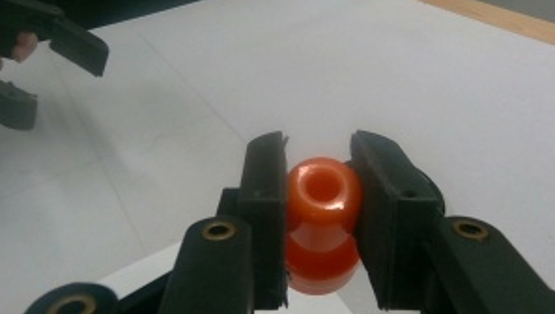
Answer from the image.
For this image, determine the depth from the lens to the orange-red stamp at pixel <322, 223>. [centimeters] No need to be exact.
Estimated at 9 cm.
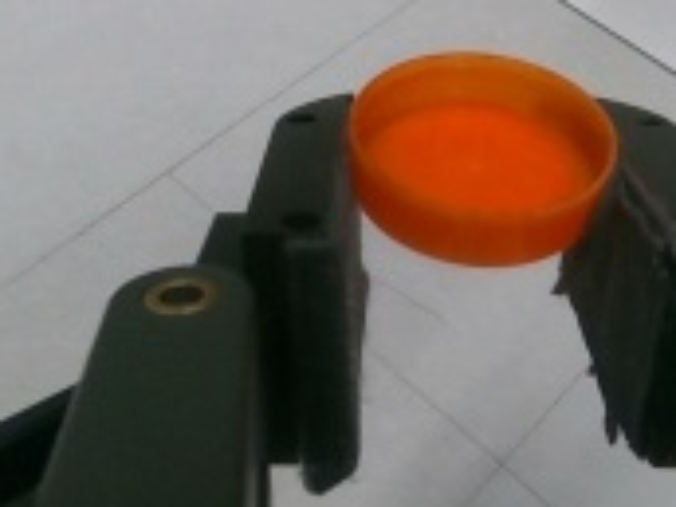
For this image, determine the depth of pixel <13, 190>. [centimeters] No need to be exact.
Estimated at 18 cm.
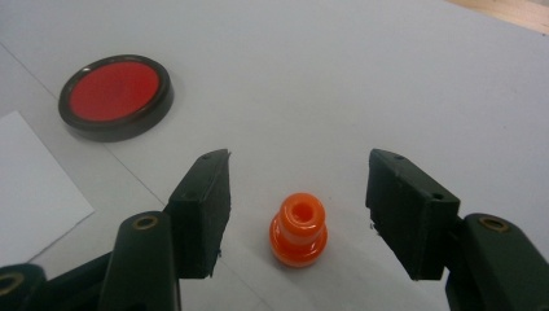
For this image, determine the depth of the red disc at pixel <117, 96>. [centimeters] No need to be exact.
Estimated at 17 cm.
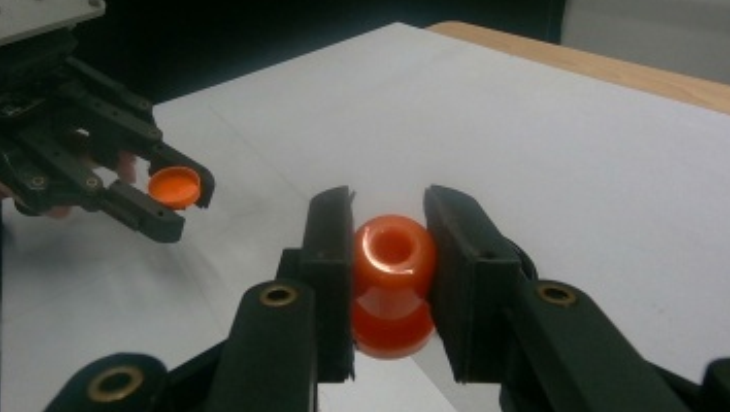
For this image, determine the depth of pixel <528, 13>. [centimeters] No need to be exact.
Estimated at 140 cm.
